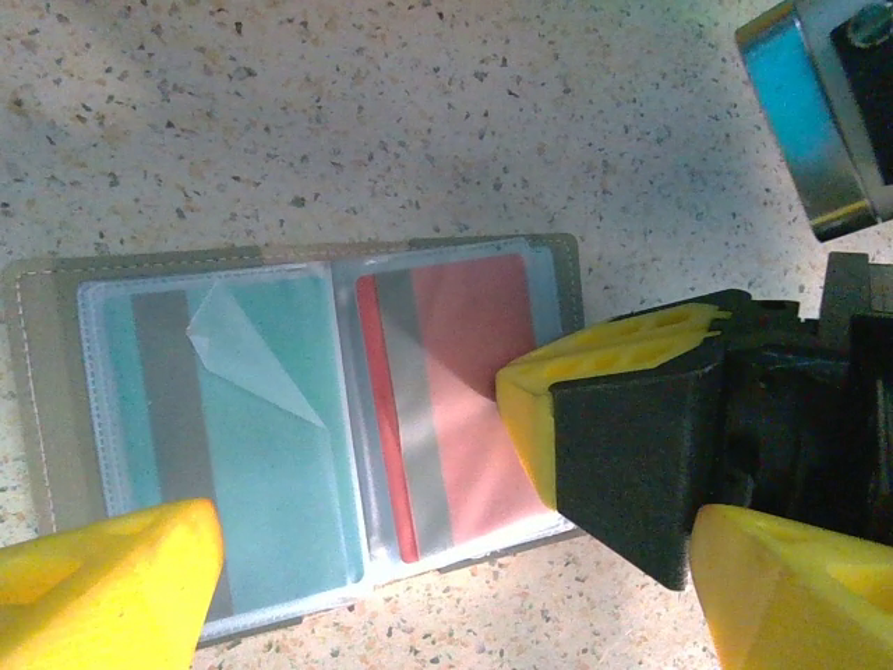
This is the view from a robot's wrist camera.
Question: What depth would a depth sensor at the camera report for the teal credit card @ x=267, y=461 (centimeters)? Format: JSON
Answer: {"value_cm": 14.4}

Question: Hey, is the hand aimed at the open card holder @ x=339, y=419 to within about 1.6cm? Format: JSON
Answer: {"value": false}

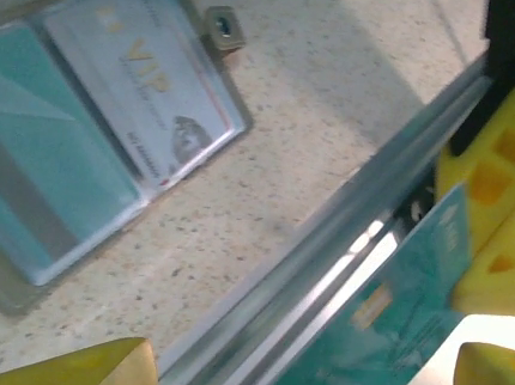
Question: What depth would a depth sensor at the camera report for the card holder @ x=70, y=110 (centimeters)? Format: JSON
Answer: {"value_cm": 19.9}

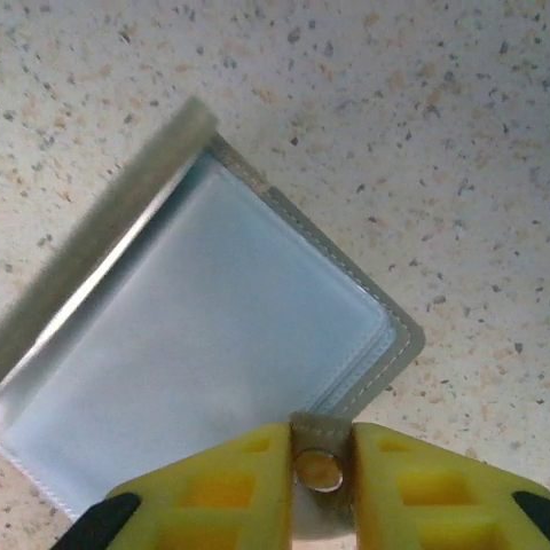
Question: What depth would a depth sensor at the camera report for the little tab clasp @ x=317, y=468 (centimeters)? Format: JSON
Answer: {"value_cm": 8.5}

